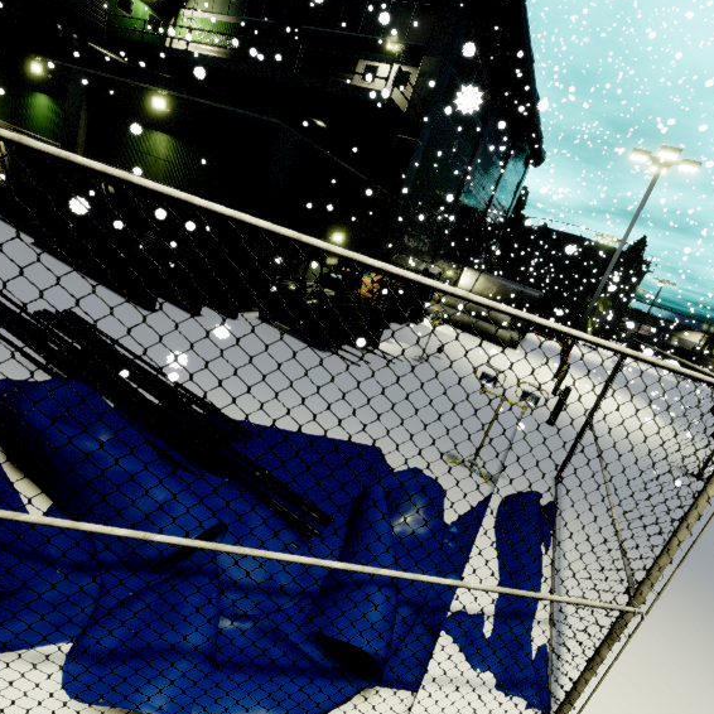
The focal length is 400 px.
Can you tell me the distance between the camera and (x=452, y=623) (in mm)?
3795

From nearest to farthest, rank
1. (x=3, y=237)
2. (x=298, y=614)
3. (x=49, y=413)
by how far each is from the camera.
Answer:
(x=298, y=614) < (x=49, y=413) < (x=3, y=237)

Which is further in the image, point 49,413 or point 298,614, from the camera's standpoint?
point 49,413

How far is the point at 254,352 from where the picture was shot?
9.20 m

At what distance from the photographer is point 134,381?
611 centimetres

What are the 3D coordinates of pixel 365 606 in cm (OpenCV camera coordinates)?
(8, 206, 338)

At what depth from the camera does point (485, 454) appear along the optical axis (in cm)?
814

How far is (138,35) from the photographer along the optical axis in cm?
2083

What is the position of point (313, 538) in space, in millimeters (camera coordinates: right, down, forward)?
(-447, 1903, 4300)

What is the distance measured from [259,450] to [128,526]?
2.23 metres

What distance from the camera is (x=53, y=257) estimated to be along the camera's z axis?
1081 centimetres

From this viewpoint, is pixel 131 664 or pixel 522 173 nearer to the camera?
pixel 131 664

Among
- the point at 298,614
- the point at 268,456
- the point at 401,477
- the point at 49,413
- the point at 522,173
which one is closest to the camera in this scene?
the point at 298,614

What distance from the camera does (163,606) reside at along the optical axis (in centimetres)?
316

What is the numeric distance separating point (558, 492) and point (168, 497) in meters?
6.54

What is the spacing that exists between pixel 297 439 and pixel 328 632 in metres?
3.24

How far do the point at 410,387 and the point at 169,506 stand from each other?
7573 millimetres

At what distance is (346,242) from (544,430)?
974 cm

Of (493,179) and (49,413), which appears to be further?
(493,179)

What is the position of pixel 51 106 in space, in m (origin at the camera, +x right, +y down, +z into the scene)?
(-10.77, -8.85, 14.47)

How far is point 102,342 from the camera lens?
7.00 metres

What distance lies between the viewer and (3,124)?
16.0 meters

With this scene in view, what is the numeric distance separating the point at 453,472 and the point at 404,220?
1478cm
